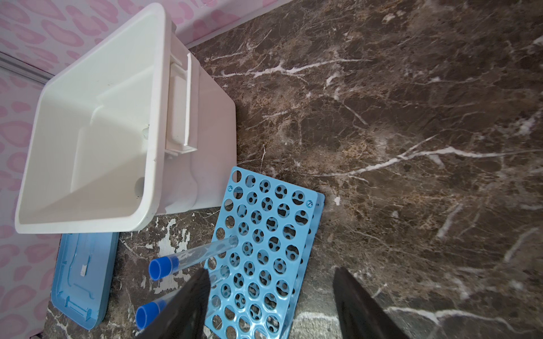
| the tube at [167, 265] lateral position vs fingertips | 8 cm to the left |
| end effector to the tube at [167, 265] axial | 5 cm |
